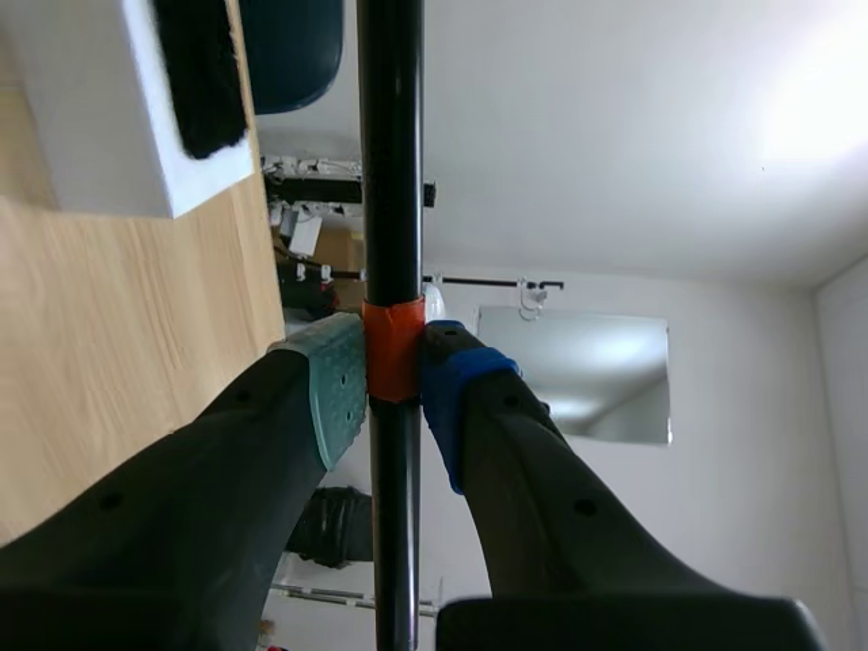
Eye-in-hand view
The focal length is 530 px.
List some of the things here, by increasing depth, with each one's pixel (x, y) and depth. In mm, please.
white box: [92, 73], 282 mm
dark blue chair: [294, 48], 572 mm
black bag: [334, 528], 2158 mm
white box: [307, 228], 2242 mm
cardboard box: [341, 248], 2464 mm
mirror: [600, 377], 2661 mm

